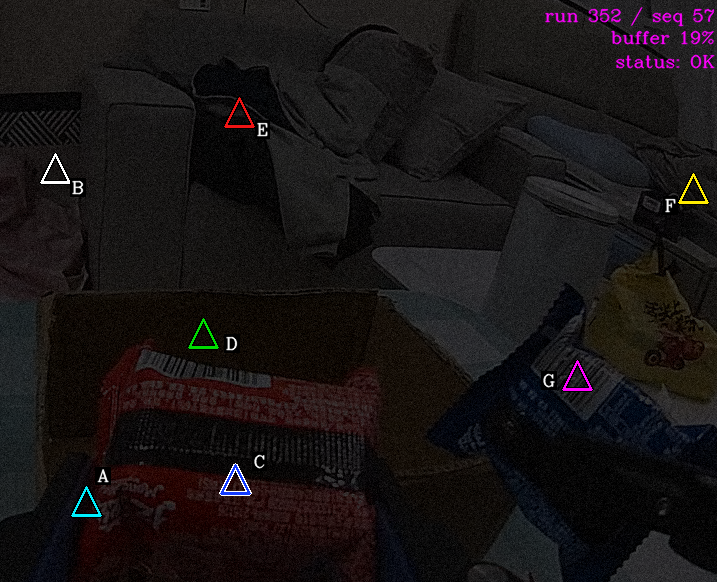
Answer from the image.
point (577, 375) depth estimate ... 16.0 centimeters
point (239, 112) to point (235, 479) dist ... 156.7 centimeters
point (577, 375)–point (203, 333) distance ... 26.1 centimeters
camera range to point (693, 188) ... 254.8 centimeters
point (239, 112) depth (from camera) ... 152.5 centimeters
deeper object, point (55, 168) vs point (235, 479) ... Point (55, 168)
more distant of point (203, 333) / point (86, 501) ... Point (203, 333)
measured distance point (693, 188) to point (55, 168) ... 305.2 centimeters
